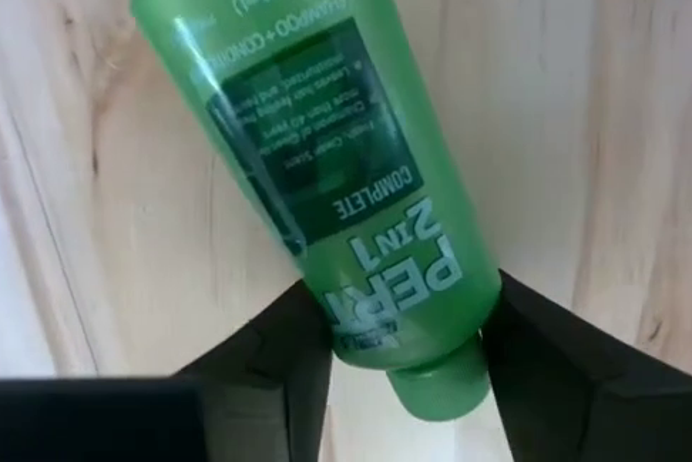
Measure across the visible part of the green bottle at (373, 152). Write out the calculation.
Actual size ≈ 3.2 cm
Edges: (266, 217), (435, 115)
Size in pixels = √((435 - 266)² + (217 - 115)²) = 197 px
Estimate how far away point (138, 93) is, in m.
0.083
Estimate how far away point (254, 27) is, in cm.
6.4
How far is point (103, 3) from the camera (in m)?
0.077
